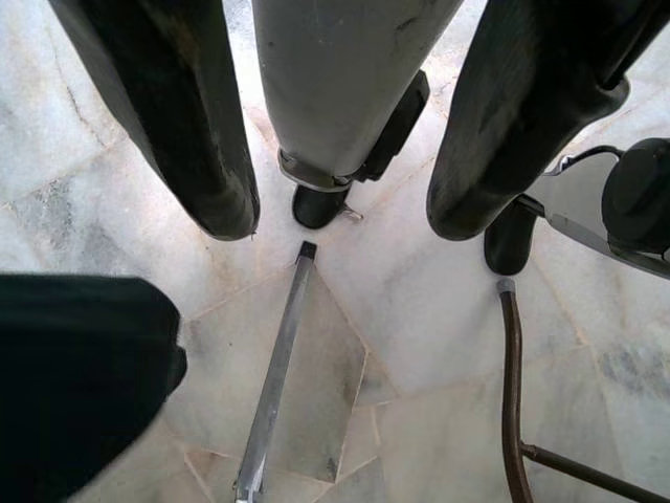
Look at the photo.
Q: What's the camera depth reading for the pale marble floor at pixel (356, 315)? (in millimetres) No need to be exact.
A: 618
